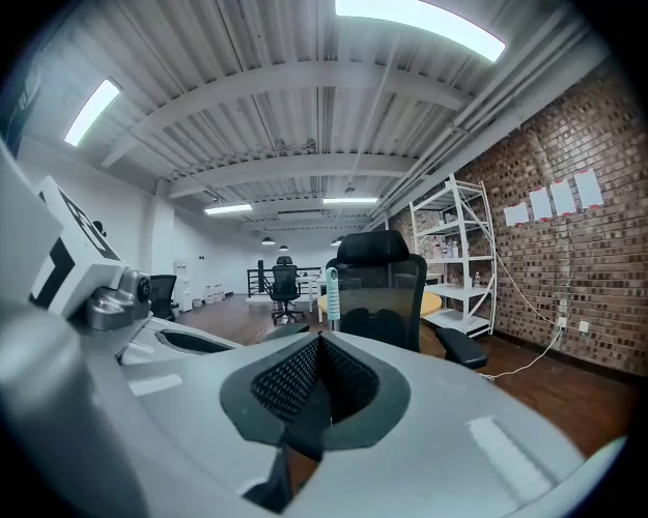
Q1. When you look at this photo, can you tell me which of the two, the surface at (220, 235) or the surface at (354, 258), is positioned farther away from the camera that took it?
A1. The surface at (220, 235)

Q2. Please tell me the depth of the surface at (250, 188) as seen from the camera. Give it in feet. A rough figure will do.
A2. 11 feet

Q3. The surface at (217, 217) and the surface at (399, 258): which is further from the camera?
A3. The surface at (217, 217)

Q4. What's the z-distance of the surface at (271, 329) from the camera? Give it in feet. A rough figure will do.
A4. 8 feet

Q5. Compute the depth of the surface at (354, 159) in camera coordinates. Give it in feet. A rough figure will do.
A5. 8 feet

